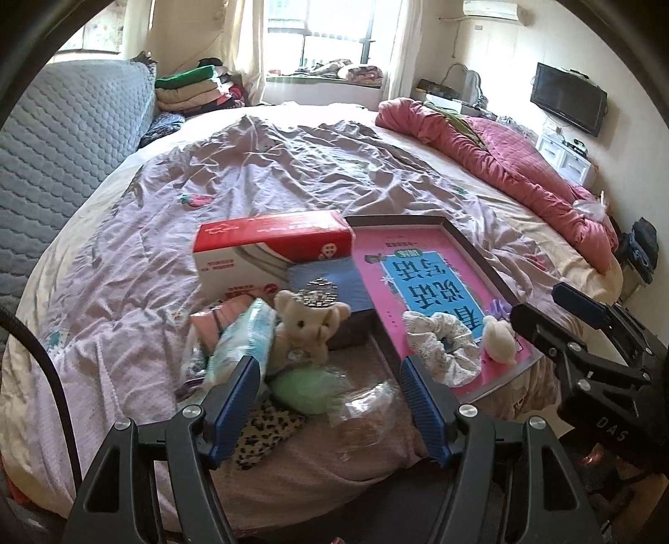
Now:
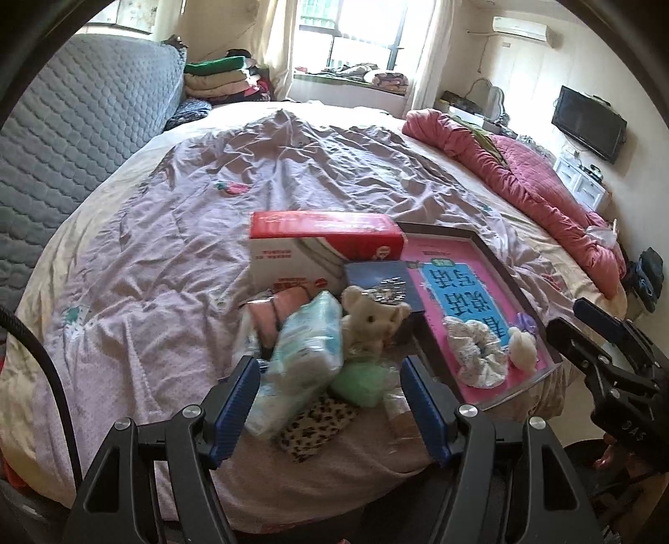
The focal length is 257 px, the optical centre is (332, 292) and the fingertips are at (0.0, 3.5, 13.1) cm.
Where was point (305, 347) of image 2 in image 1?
[227, 357]
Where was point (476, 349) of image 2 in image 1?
[439, 345]
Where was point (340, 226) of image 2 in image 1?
[282, 229]
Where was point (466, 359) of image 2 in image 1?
[427, 356]
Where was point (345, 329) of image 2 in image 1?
[278, 336]
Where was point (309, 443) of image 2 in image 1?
[253, 451]
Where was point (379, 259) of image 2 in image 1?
[325, 258]
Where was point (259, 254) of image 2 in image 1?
[204, 266]
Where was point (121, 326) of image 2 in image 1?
[93, 346]
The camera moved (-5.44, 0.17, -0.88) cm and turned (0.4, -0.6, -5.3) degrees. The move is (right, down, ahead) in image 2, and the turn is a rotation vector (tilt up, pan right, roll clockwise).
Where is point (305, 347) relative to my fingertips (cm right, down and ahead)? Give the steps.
In image 1: (227, 357)
Lens distortion: too large to triangulate
Depth by eye ≈ 16.9 cm
Right of the camera = (x - centre x) · depth / focal length = (305 - 332) · 16.9 / 257 = -1.8 cm
Down from the camera = (y - centre y) · depth / focal length = (347 - 292) · 16.9 / 257 = 3.6 cm
From the fingertips = (right, down, depth) - fingertips = (-1.8, 3.6, 16.9) - (0.0, 3.5, 13.1) = (-1.8, 0.1, 3.8) cm
Between the fingers? no
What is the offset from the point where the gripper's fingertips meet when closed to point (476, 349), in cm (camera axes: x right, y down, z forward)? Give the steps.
In image 1: (439, 345)
Lens distortion: too large to triangulate
Depth by eye ≈ 24.4 cm
Right of the camera ≈ 15.8 cm
Down from the camera ≈ 6.2 cm
From the fingertips = (right, down, depth) - fingertips = (15.8, 6.2, 24.4) - (0.0, 3.5, 13.1) = (15.8, 2.7, 11.3) cm
Between the fingers? no
